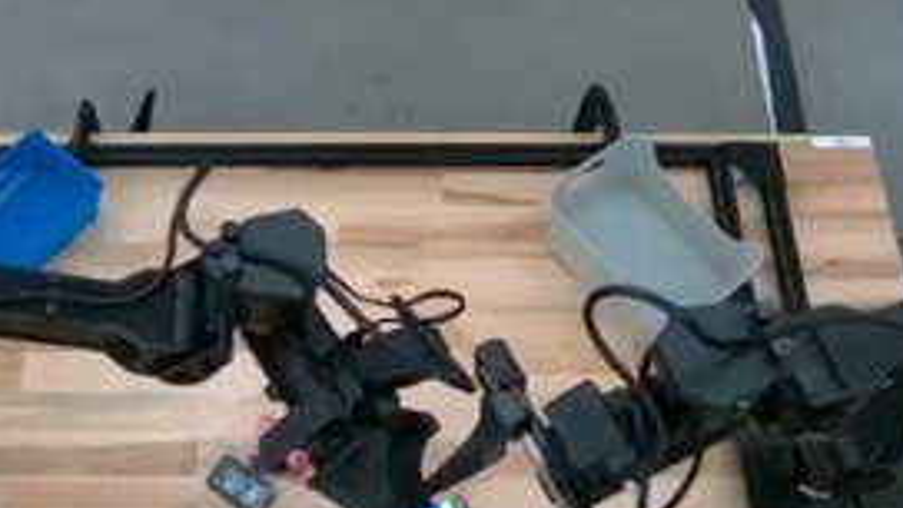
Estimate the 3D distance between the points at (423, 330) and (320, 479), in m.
0.114
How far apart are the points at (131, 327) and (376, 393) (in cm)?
16.9
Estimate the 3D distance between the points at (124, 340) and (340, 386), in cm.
14.7
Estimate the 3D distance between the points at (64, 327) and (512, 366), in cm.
29.1
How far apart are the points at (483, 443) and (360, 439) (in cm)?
7.9
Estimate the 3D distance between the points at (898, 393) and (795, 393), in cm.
29.4
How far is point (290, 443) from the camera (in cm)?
61.9
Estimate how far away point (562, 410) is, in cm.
59.9
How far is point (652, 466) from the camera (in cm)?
58.3
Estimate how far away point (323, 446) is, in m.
0.655
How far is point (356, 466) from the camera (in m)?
0.668
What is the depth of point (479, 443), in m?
0.662
